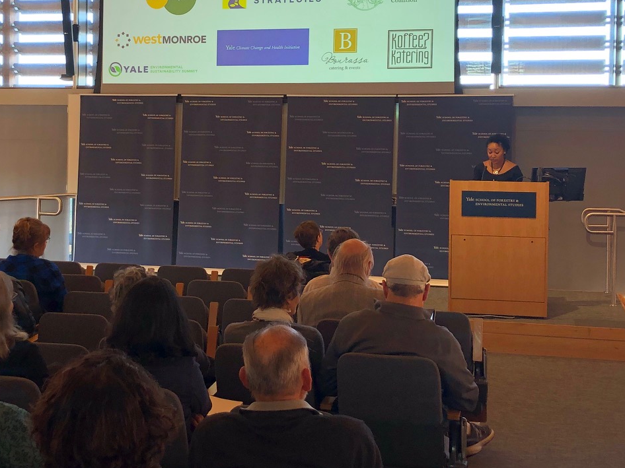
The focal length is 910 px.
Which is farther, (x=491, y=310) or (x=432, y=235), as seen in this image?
(x=432, y=235)

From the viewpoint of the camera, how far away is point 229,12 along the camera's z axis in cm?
1017

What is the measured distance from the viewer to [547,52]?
400 inches

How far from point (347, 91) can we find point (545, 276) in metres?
3.58

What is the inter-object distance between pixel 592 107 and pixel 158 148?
485 centimetres

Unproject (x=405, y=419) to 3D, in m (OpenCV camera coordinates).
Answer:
(0.35, 0.72, 3.62)

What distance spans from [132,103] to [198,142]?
93cm

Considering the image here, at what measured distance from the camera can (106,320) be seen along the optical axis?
4.47m

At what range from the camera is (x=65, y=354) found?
379cm

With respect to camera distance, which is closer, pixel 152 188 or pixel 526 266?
pixel 526 266

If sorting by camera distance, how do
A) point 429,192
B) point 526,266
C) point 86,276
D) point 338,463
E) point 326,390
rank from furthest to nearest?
point 429,192 > point 526,266 > point 86,276 > point 326,390 > point 338,463

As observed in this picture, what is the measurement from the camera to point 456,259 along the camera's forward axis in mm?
7556

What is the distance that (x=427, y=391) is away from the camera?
3.56 meters

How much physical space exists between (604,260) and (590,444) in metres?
5.22

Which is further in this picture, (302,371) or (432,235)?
(432,235)

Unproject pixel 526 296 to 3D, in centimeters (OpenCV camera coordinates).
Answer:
(170, 49, 749)

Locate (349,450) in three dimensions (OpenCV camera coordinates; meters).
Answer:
(0.09, 0.55, 2.39)

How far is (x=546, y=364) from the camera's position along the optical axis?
278 inches

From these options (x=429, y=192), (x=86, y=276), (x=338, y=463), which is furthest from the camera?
(x=429, y=192)

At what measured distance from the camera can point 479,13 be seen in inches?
399

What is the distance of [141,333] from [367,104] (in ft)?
23.2

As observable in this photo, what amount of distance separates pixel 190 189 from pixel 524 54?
4033 mm

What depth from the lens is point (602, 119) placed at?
10.0 meters
